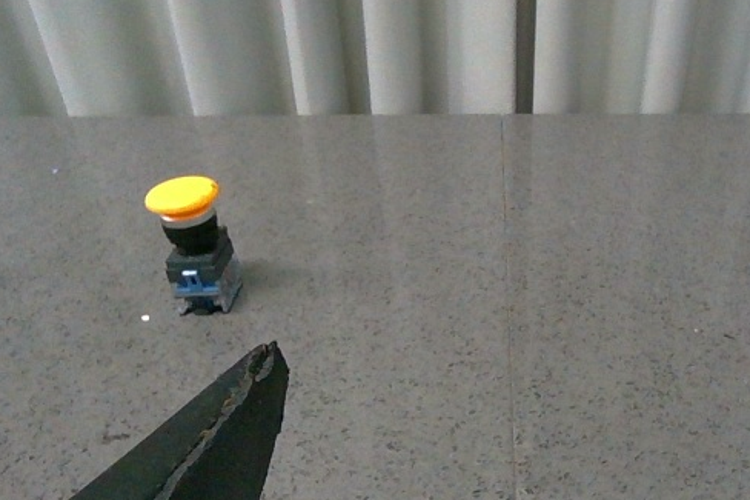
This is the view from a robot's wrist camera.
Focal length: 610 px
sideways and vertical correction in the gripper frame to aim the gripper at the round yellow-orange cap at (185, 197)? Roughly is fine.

Aligning the claw with the round yellow-orange cap at (185, 197) in the gripper's frame takes 0.16 m left and 0.09 m down.

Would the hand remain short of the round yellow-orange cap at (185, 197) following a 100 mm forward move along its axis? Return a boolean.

true

